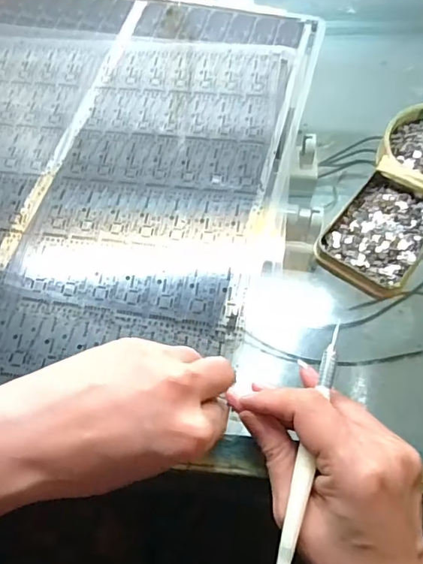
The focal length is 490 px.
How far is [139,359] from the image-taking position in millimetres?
225

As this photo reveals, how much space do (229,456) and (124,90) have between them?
1.030ft

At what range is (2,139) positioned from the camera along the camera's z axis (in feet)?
1.303

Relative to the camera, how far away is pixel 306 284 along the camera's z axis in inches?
21.62

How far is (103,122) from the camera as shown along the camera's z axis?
406 millimetres

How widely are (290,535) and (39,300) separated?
0.207 m

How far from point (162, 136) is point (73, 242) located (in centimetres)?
12.1

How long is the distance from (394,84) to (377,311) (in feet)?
1.191

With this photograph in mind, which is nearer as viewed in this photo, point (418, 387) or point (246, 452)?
point (246, 452)

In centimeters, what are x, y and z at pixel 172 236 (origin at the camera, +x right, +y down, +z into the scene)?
(-2.9, -3.3, 34.9)

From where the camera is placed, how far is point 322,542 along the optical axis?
0.243 metres

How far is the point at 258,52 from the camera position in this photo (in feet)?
1.467

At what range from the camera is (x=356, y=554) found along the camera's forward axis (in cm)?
23.7

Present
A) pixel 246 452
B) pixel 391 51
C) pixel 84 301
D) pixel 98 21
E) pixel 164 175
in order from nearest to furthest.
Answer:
pixel 246 452
pixel 84 301
pixel 164 175
pixel 98 21
pixel 391 51

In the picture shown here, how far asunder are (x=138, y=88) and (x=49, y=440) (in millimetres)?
329

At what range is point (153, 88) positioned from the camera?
0.427 m

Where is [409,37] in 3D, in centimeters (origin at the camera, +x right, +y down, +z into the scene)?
(28.6, -35.6, 75.0)

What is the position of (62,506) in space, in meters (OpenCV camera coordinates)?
(-0.155, 0.233, 0.494)

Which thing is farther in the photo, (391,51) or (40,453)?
(391,51)

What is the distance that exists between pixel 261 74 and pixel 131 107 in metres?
0.116

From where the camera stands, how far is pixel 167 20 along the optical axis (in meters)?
0.470

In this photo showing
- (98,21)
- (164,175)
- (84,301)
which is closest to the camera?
(84,301)

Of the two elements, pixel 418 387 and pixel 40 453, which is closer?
pixel 40 453
